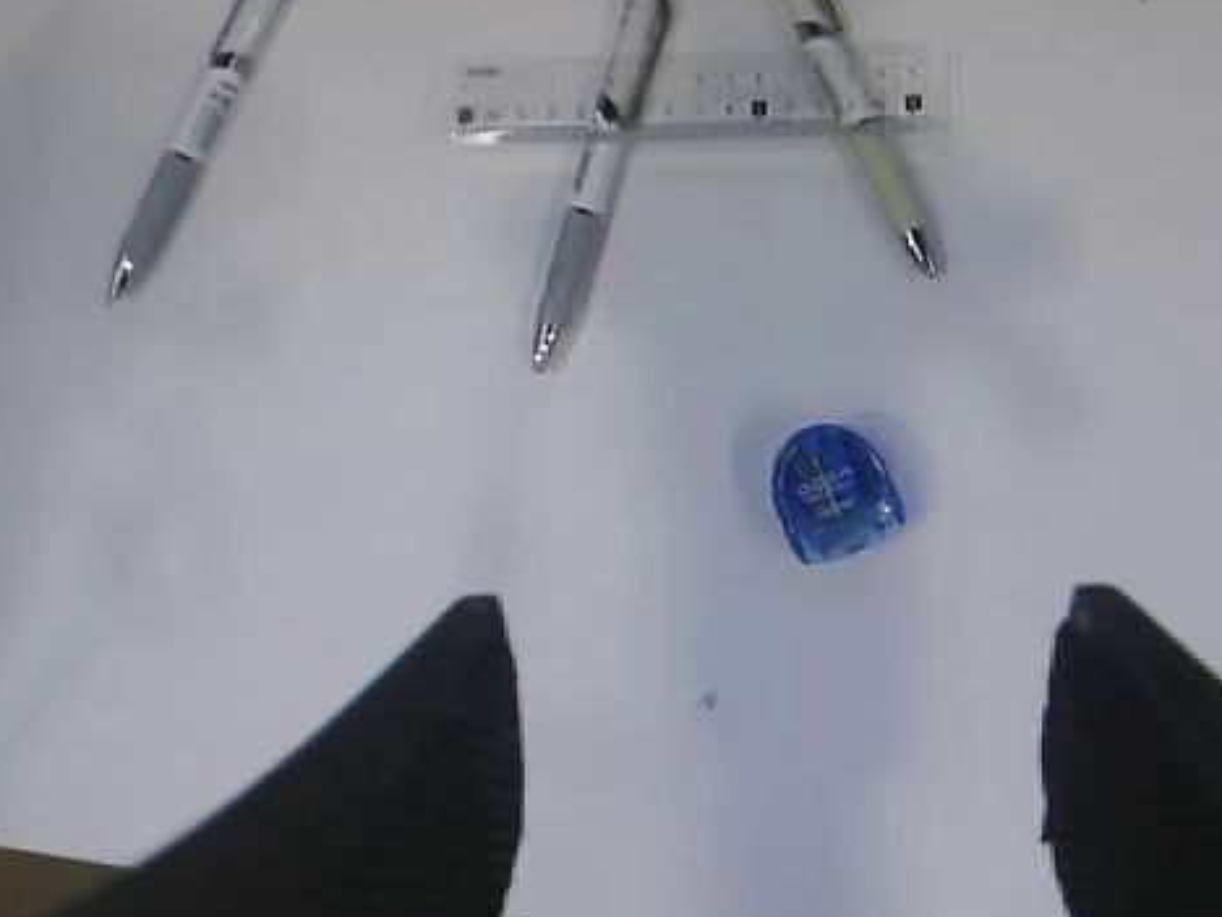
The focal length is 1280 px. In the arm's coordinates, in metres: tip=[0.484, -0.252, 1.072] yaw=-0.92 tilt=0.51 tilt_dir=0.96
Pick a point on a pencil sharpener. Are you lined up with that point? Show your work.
Pencil sharpener: pixel (836, 492)
Where the gripper would land: (906, 485)
Offset right in the image ~ -0.020 m
Offset up in the image ~ -0.001 m
Image right, in the arm's axes = (cos(yaw), sin(yaw)) = (cos(-0.92), sin(-0.92)) = (0.606, -0.796)
Image up, in the arm's axes = (-sin(yaw), cos(yaw)) = (0.796, 0.606)
Move = offset right * image right + offset up * image up = -0.020 * (0.606, -0.796) + (-0.001) * (0.796, 0.606) = (-0.013, 0.015) m
New position = tip + move = (0.484, -0.252) + (-0.013, 0.015) = (0.471, -0.237) m
Distance to move = sqrt((-0.013)**2 + 0.015**2) = 0.01985 m
Lined up (within 0.02 m)? 0.01985 < 0.02, so yes
